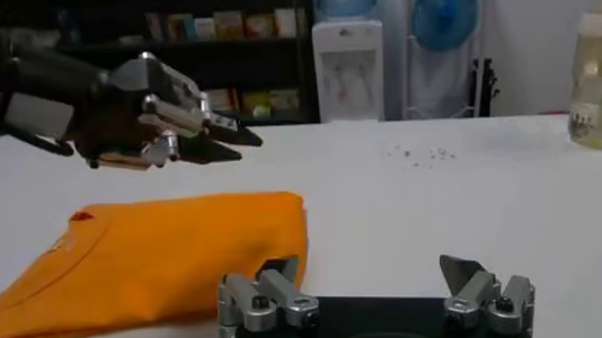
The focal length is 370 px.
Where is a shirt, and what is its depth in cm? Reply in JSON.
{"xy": [158, 264], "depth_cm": 37.7}
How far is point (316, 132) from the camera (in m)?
0.694
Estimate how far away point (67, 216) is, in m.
0.481
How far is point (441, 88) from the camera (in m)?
1.977
